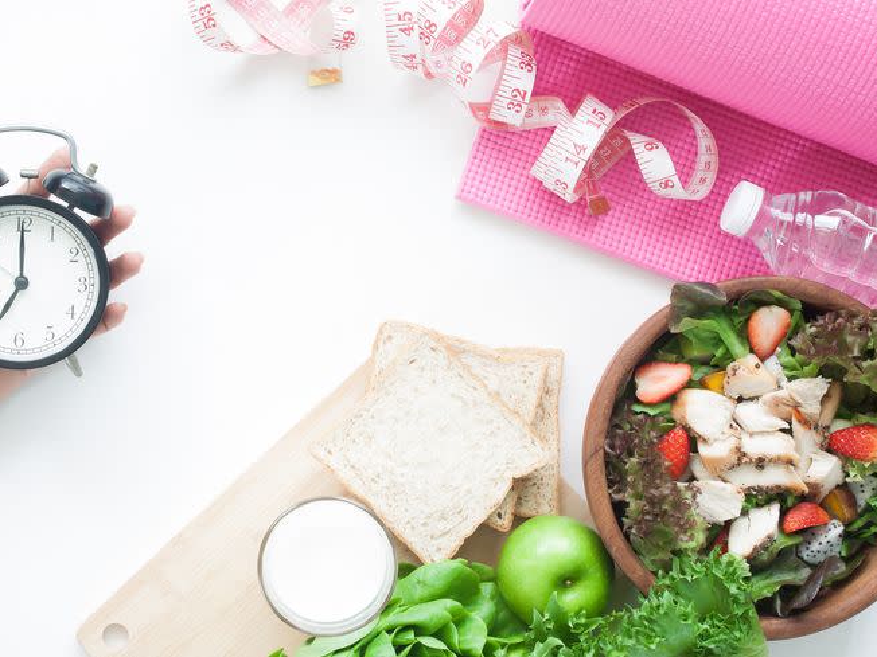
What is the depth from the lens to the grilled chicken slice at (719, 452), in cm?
98.1
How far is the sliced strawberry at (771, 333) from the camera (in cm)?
99.4
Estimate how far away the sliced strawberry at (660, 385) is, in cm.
100.2
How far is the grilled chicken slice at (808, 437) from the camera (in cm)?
98.3
